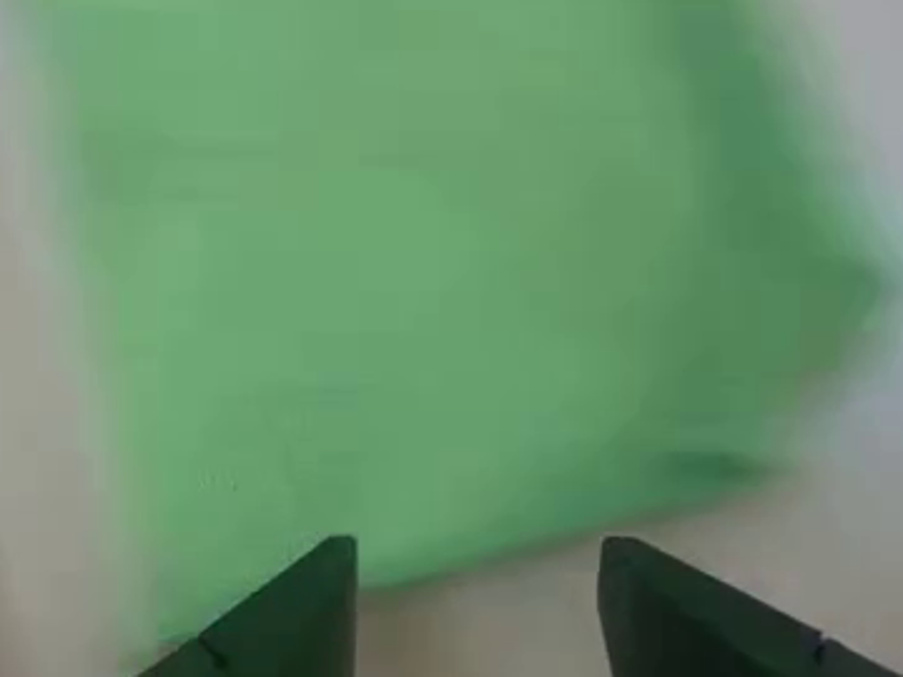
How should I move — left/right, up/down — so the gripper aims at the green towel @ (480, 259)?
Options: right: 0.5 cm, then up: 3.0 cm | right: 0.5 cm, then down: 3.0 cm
right: 0.5 cm, then up: 3.0 cm
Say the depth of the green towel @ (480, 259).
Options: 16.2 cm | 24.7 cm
16.2 cm
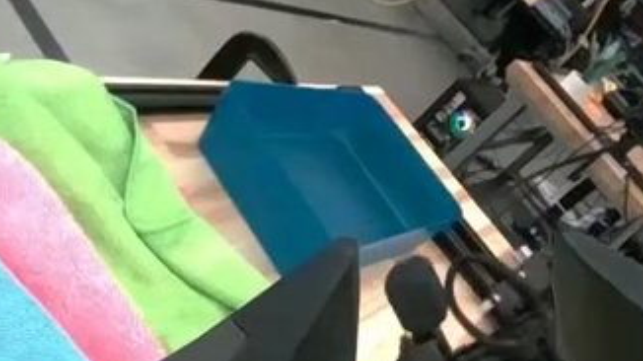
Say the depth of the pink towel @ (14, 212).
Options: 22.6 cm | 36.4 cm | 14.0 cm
36.4 cm
